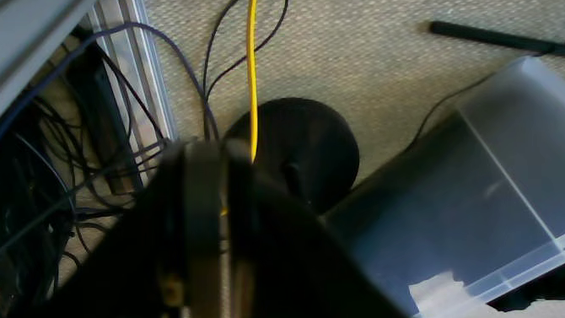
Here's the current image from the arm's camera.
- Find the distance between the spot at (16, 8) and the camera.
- Approx. 25.8 centimeters.
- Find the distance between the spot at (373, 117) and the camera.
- Approx. 73.3 centimeters.
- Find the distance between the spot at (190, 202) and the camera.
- Approx. 9.3 centimeters.
